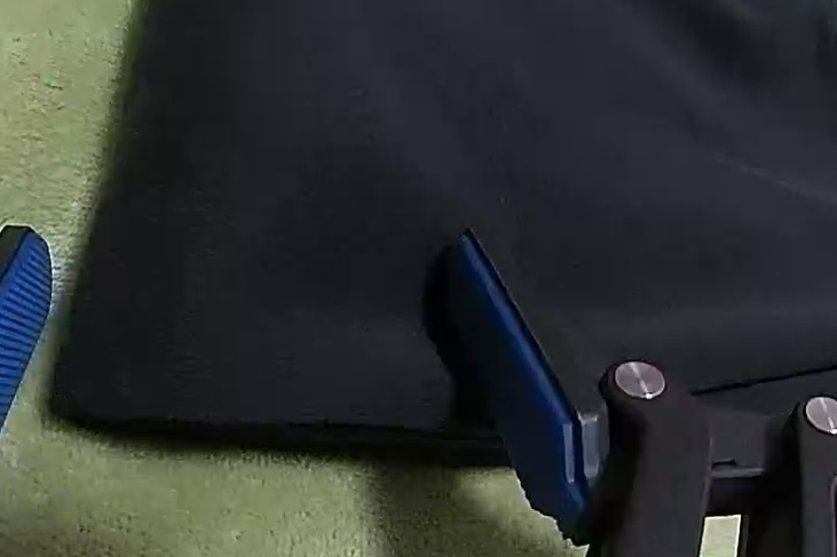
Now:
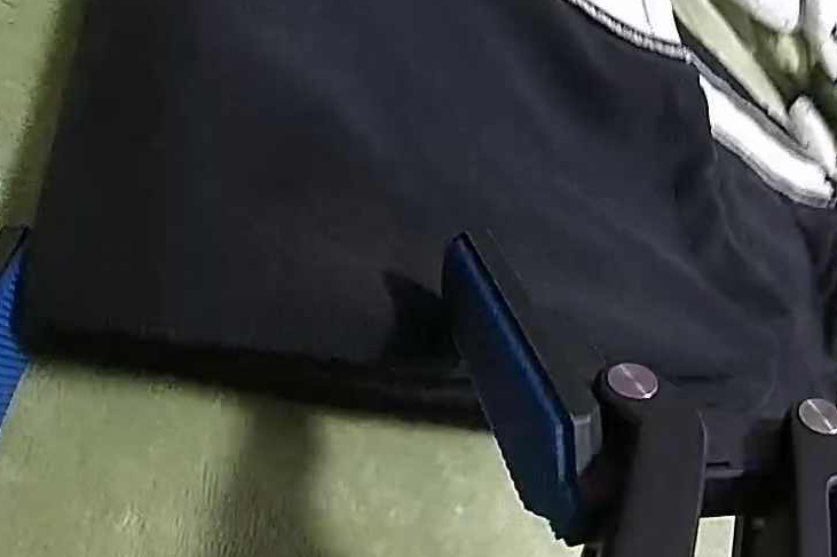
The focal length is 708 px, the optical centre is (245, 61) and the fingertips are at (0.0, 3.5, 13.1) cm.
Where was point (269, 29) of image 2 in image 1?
[329, 58]
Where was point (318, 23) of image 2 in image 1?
[381, 39]
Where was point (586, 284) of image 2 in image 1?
[742, 262]
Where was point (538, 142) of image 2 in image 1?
[684, 116]
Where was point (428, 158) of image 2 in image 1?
[533, 161]
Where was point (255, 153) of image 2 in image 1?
[306, 196]
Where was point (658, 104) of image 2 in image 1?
[813, 39]
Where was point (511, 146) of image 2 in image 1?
[640, 127]
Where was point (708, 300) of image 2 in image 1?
out of view
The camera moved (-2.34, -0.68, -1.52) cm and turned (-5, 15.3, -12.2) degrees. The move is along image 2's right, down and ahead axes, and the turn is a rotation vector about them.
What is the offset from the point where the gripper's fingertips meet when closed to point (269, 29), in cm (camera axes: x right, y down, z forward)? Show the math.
Same point in image 1: (329, 58)
Lens distortion: small
Corrected for the turn = (329, 58) rotated by (5, -15.3, 12.2) degrees = (145, -6)
Shift in x = 145 - 269 = -124 px
Pixels from centre = 145 - 245 = -100 px
Depth = (focal length * move right - pixels from centre * move ahead) / shift = (708 * (-2.34) - (-100) * (-1.52)) / (-124) = (-1656.72 - 152) / (-124) = -1808.72 / (-124) = 14.6 cm
Right of the camera = (x - centre x) * depth / focal length = (269 - 245) * 14.6 / 708 = 0.5 cm
Down from the camera = (y - centre y) * depth / focal length = (29 - 61) * 14.6 / 708 = -0.7 cm
From the fingertips = (right, down, depth) - fingertips = (0.5, -0.7, 14.6) - (0.0, 3.5, 13.1) = (0.5, -4.2, 1.5) cm
If I closed now, would that point be between the fingertips? no
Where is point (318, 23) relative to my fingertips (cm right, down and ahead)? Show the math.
Same point in image 1: (381, 39)
Lens distortion: small
Corrected for the turn = (381, 39) rotated by (5, -15.3, 12.2) degrees = (200, -13)
Shift in x = 200 - 318 = -118 px
Pixels from centre = 200 - 245 = -45 px
Depth = (focal length * move right - pixels from centre * move ahead) / shift = (708 * (-2.34) - (-45) * (-1.52)) / (-118) = (-1656.72 - 68.4) / (-118) = -1725.12 / (-118) = 14.6 cm
Right of the camera = (x - centre x) * depth / focal length = (318 - 245) * 14.6 / 708 = 1.5 cm
Down from the camera = (y - centre y) * depth / focal length = (23 - 61) * 14.6 / 708 = -0.8 cm
From the fingertips = (right, down, depth) - fingertips = (1.5, -0.8, 14.6) - (0.0, 3.5, 13.1) = (1.5, -4.3, 1.5) cm
If I closed now, would that point be between the fingertips? no
